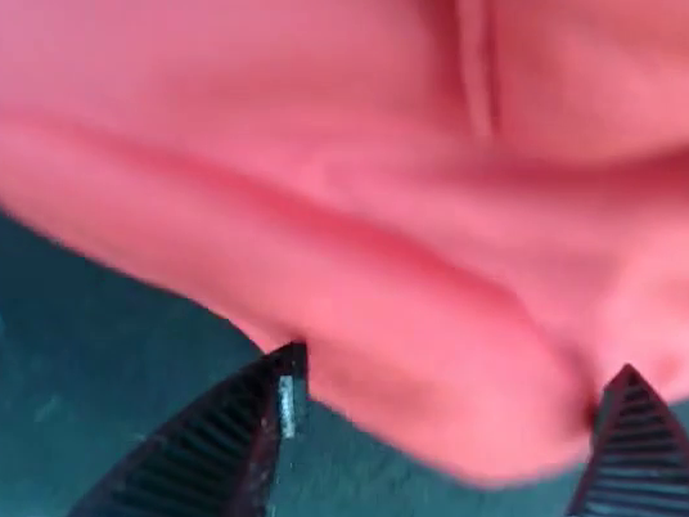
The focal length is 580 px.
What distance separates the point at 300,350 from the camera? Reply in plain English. The point at 300,350 sits 126 millimeters from the camera.
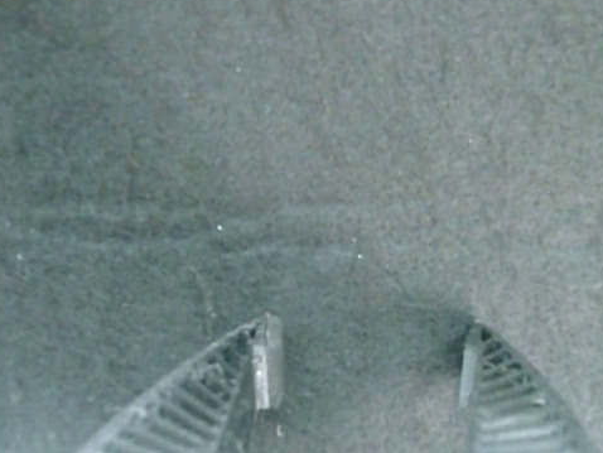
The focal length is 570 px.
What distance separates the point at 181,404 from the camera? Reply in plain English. The point at 181,404 sits 107 millimeters from the camera.
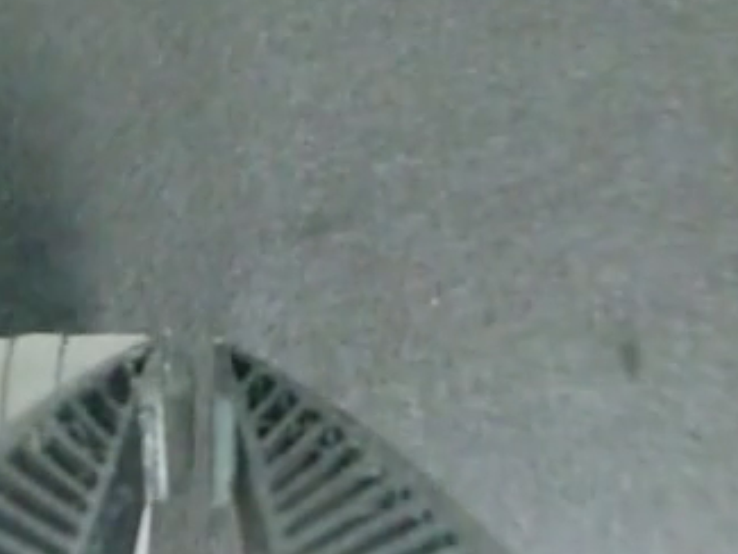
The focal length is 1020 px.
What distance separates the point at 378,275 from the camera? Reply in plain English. The point at 378,275 sits 178 millimeters from the camera.
